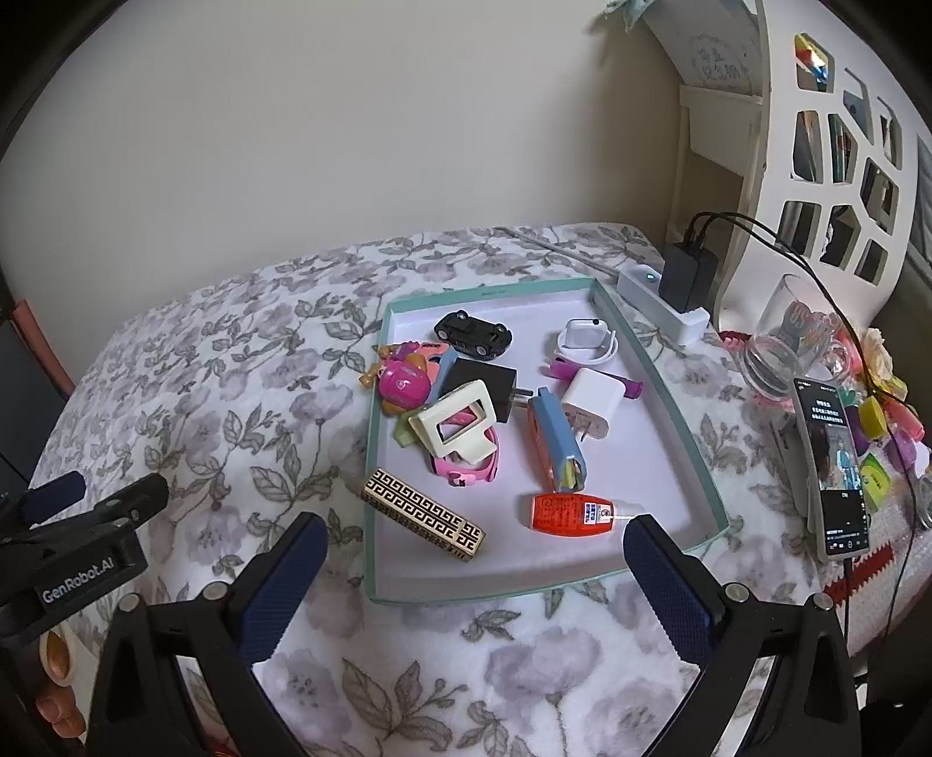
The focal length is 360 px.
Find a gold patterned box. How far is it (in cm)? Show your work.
Pixel: (423, 516)
Edge pixels: (366, 481), (478, 549)
Size in the image = √((478 - 366)² + (549 - 481)²) = 131 px
True size ≈ 8.0 cm
Distance from the camera = focal length × true size / size in the image = 360 × 8.0 / 131 = 22.0 cm
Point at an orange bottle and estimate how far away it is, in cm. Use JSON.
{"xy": [568, 513], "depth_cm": 20.8}
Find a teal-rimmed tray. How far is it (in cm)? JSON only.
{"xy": [664, 396], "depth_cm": 25.4}
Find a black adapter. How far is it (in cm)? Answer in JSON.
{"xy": [685, 280], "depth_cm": 28.4}
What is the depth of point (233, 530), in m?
0.240
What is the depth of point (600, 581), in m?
0.197
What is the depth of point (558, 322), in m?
0.354
